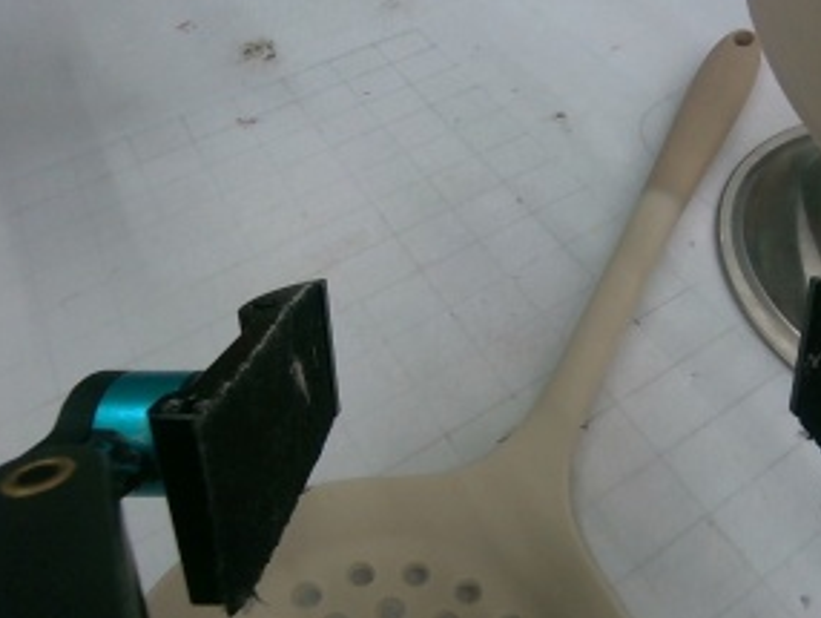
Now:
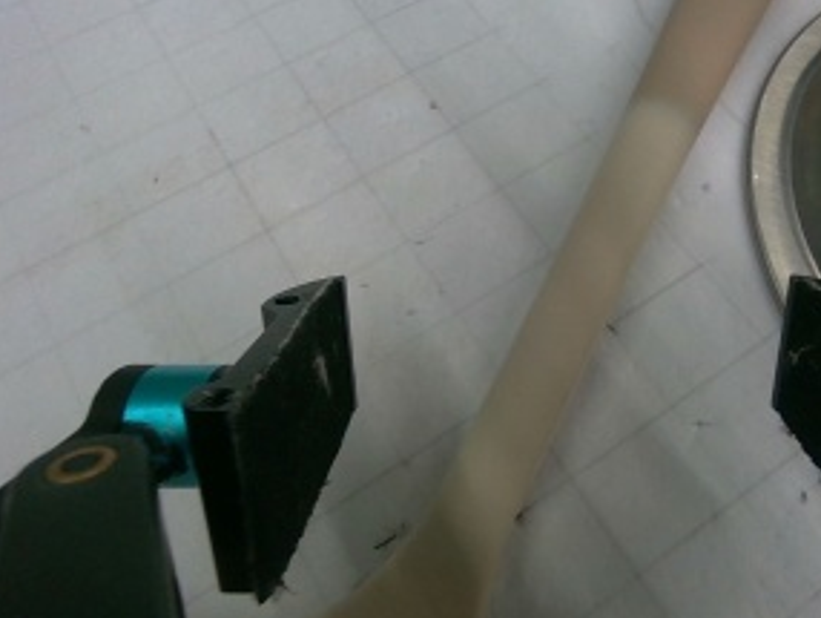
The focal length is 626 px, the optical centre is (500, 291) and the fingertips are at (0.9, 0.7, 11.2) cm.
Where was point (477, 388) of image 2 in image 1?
[553, 357]
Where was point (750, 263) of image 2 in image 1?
[721, 285]
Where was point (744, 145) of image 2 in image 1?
[714, 219]
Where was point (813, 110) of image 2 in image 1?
[756, 199]
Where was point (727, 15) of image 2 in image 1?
[697, 144]
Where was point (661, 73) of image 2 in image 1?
[659, 175]
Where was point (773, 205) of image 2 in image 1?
[734, 252]
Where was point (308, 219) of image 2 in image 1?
[445, 264]
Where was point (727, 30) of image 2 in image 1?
[697, 151]
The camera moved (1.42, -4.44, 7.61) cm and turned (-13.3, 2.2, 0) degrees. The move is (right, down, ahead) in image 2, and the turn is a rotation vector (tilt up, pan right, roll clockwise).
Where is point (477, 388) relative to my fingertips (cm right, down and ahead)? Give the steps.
Match in image 1: (553, 357)
Lens distortion: small
Corrected for the turn = (553, 357) rotated by (13.3, -2.2, 0) degrees = (529, 211)
Shift in y = 211 - 388 = -177 px
Pixels from centre = 211 - 291 = -80 px
Depth = (focal length · move down - pixels from centre · move ahead) / shift = (626 · (-4.44) - (-80) · 7.61) / (-177) = (-2779.44 - (-608.8)) / (-177) = -2170.64 / (-177) = 12.3 cm
Right of the camera = (x - centre x) · depth / focal length = (477 - 500) · 12.3 / 626 = -0.5 cm
Down from the camera = (y - centre y) · depth / focal length = (388 - 291) · 12.3 / 626 = 1.9 cm
Offset = (right, down, depth) - fingertips = (-0.5, 1.9, 12.3) - (0.9, 0.7, 11.2) = (-1.4, 1.2, 1.1) cm
Between the fingers? maybe
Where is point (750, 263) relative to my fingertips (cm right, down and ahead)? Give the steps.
Match in image 1: (721, 285)
Lens distortion: small
Corrected for the turn = (721, 285) rotated by (13.3, -2.2, 0) degrees = (700, 138)
Shift in y = 138 - 263 = -125 px
Pixels from centre = 138 - 291 = -153 px
Depth = (focal length · move down - pixels from centre · move ahead) / shift = (626 · (-4.44) - (-153) · 7.61) / (-125) = (-2779.44 - (-1164.33)) / (-125) = -1615.11 / (-125) = 12.9 cm
Right of the camera = (x - centre x) · depth / focal length = (750 - 500) · 12.9 / 626 = 5.2 cm
Down from the camera = (y - centre y) · depth / focal length = (263 - 291) · 12.9 / 626 = -0.6 cm
Offset = (right, down, depth) - fingertips = (5.2, -0.6, 12.9) - (0.9, 0.7, 11.2) = (4.3, -1.3, 1.7) cm
Between the fingers? no
